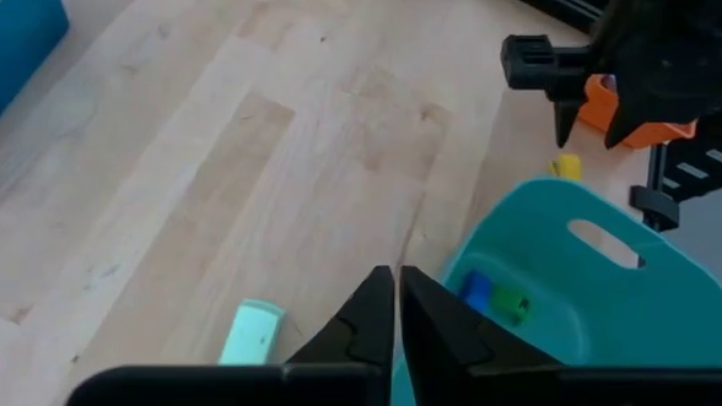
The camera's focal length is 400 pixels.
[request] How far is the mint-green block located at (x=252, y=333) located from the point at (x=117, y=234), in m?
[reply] 0.143
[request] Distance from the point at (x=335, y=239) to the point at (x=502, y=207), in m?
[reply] 0.138
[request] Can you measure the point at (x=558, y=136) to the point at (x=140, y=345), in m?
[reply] 0.387
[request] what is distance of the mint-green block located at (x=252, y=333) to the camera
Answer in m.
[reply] 0.252
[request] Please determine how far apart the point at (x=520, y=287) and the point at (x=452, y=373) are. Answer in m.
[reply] 0.324
